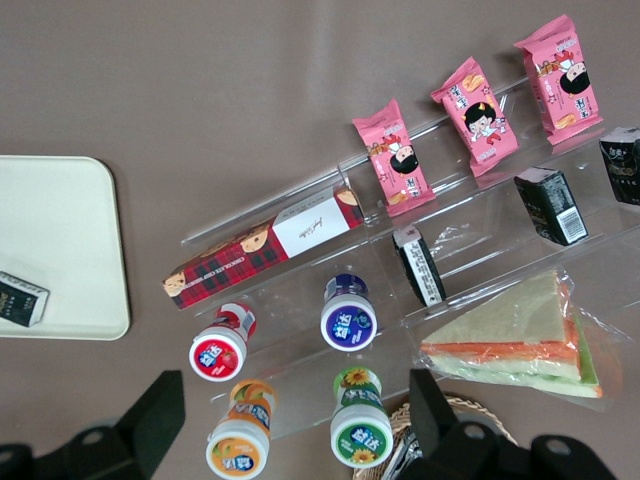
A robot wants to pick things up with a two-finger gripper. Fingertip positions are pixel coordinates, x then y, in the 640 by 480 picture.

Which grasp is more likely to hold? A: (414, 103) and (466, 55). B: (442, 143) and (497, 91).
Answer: B

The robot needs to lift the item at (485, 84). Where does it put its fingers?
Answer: [[443, 141], [498, 98]]

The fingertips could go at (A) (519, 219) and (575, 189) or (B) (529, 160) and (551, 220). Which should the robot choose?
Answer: A

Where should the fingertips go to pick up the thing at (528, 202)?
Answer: [[524, 238], [571, 170]]

